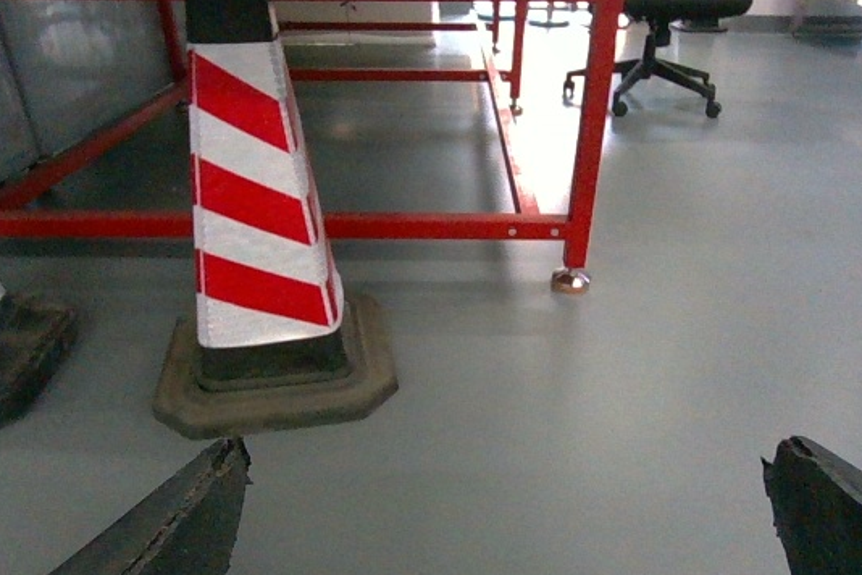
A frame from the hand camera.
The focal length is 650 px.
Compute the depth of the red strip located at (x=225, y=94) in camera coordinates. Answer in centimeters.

81.6

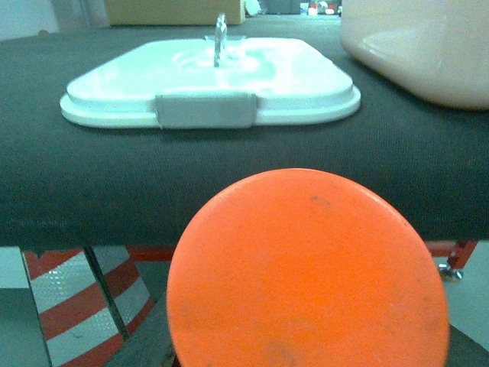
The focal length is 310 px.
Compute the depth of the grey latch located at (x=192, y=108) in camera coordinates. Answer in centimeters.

19.3

